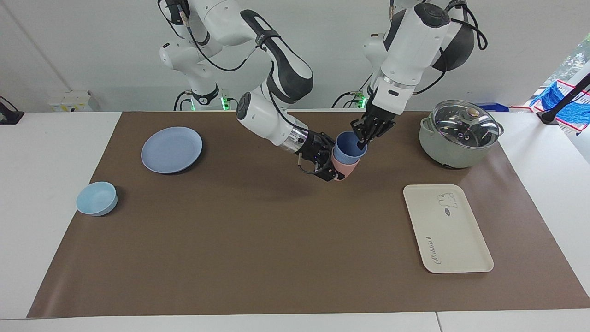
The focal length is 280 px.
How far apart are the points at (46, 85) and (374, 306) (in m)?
2.269
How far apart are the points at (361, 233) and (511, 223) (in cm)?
51.6
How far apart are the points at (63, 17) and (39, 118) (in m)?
0.656
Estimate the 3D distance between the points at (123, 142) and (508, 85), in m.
2.403
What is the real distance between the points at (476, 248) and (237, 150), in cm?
89.3
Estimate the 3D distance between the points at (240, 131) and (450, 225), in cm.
84.9
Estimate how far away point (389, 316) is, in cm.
78.1
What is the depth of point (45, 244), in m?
0.880
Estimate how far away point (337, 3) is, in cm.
149.1
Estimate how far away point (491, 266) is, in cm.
85.9
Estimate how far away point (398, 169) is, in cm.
107.0
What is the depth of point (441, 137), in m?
1.010
